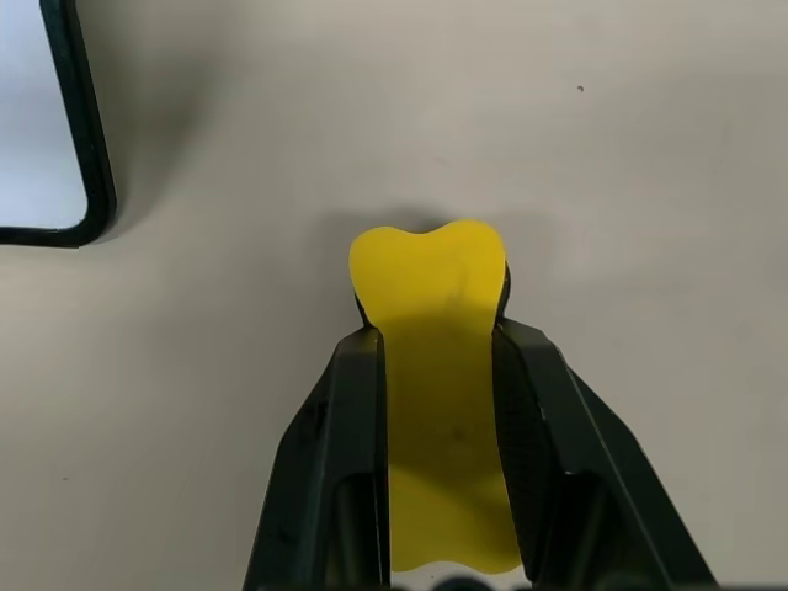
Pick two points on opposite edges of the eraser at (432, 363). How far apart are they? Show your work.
Real size ≈ 6.1 cm
Edge pixels: (428, 232), (440, 563)
Apparent size = √((440 - 428)² + (563 - 232)²) = 331 px
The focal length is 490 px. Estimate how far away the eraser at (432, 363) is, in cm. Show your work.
Depth = focal length · real size / apparent size = 490 · 6.1 / 331 = 9.0 cm
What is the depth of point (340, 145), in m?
0.11
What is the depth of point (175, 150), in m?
0.11
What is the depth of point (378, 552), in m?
0.07
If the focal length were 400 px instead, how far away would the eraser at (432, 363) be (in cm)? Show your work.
Depth = focal length · real size / apparent size = 400 · 6.1 / 331 = 7.4 cm
